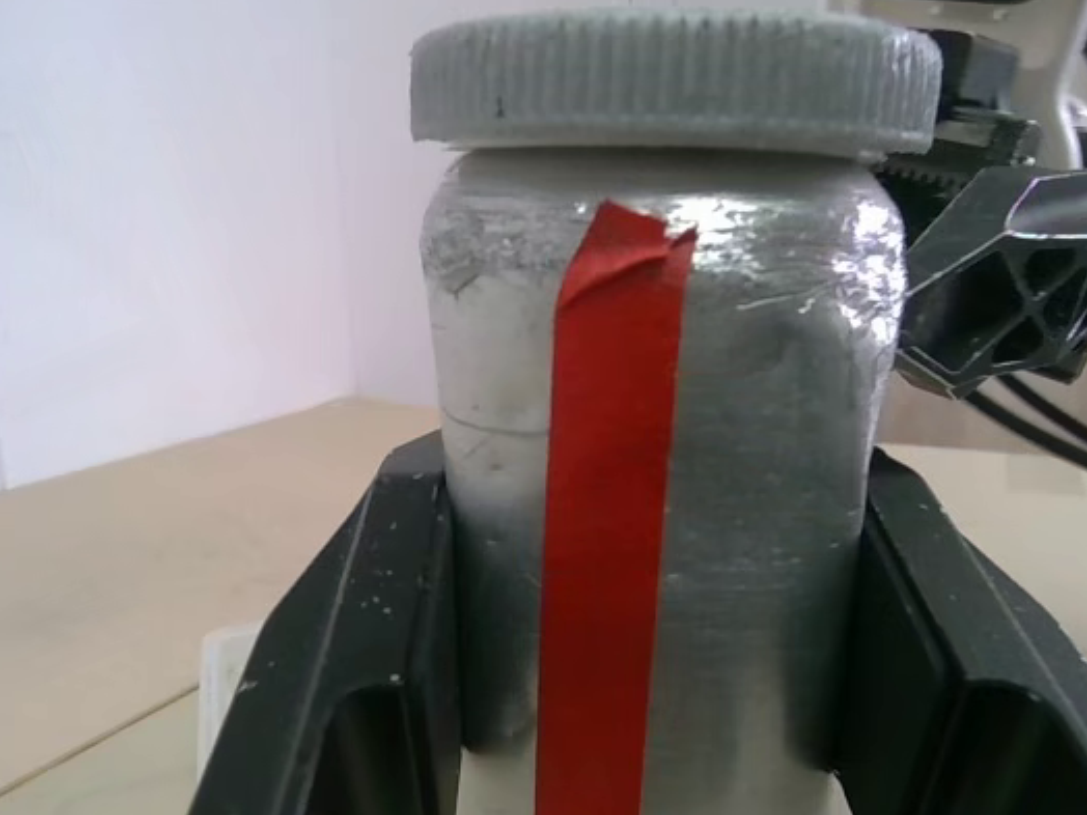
### Could you estimate how far the jar @ column 654, row 509 is from the camera? Report lengths in m. No need to be exact. Number only.
0.06

### Depth to the ribbed grey lid @ column 671, row 81, please. Report lengths in m. No need to be exact. Number only.
0.06

### How long is the ribbed grey lid @ column 671, row 81 please? Report lengths in m. No need to be exact. Number only.
0.04

